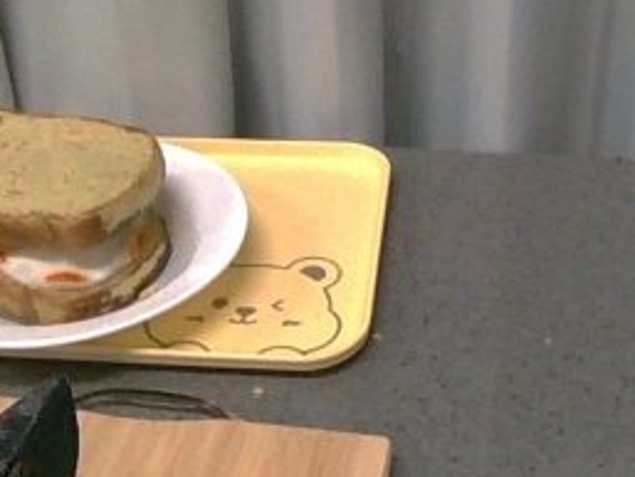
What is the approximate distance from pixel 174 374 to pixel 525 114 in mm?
328

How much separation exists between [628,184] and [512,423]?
0.261 meters

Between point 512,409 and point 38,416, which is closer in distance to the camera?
point 38,416

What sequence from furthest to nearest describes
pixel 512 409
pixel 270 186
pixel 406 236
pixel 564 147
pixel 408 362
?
pixel 564 147 → pixel 270 186 → pixel 406 236 → pixel 408 362 → pixel 512 409

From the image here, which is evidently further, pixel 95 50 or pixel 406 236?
pixel 95 50

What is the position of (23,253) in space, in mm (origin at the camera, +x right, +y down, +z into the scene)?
(-147, 7, 505)

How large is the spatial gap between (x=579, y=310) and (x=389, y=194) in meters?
0.169

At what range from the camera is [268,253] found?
604 mm

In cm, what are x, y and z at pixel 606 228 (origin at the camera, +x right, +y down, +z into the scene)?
(18.5, -0.7, 62.1)

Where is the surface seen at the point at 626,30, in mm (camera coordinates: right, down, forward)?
(216, -145, 670)

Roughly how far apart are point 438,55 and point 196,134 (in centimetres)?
18.8

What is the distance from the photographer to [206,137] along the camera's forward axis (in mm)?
739

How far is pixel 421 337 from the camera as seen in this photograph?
0.533m

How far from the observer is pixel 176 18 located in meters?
0.680

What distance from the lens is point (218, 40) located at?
706 mm

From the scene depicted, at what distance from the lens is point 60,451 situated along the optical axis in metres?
0.098

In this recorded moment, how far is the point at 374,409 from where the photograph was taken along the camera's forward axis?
48.9 cm

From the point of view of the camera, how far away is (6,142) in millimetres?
554

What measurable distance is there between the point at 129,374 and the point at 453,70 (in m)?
0.328

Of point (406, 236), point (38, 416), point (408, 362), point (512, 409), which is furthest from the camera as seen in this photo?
point (406, 236)

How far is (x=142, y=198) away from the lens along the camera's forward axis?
0.516m

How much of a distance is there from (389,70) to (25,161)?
0.302 metres

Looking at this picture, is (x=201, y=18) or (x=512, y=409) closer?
(x=512, y=409)
